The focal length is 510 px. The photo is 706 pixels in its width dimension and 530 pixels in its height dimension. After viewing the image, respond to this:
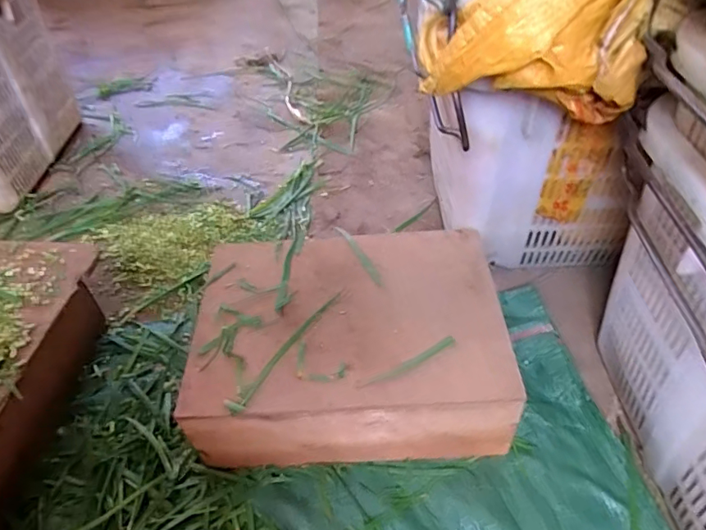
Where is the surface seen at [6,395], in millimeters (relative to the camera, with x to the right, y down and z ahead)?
(-380, 143, 555)

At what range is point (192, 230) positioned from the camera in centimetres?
91.3

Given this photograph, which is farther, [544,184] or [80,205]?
[80,205]

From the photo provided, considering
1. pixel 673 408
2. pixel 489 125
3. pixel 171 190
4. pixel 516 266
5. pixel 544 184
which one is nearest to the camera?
pixel 673 408

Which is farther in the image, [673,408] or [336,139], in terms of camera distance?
[336,139]

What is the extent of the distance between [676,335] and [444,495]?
298mm

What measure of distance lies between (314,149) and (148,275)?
1.446 feet

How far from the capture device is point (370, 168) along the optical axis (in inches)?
41.27

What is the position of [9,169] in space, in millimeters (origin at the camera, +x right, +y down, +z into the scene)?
(-688, -191, 1014)

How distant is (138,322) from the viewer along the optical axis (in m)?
0.798

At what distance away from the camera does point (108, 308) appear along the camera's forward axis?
828 mm

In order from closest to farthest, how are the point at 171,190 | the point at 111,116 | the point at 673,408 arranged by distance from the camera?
1. the point at 673,408
2. the point at 171,190
3. the point at 111,116

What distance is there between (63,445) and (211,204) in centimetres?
49.2

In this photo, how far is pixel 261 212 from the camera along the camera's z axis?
0.960 meters

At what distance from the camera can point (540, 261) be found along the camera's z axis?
79.7 centimetres

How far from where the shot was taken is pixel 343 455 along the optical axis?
23.83 inches

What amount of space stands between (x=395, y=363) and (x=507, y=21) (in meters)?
0.360

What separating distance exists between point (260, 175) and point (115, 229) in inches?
11.71

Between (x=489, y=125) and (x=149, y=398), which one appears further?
(x=149, y=398)

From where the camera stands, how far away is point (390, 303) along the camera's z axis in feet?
2.054

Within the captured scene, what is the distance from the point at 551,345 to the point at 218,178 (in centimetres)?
71.6

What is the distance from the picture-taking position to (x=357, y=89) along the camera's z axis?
1.268m

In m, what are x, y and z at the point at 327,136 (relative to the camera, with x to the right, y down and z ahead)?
(-0.057, -0.286, 1.127)
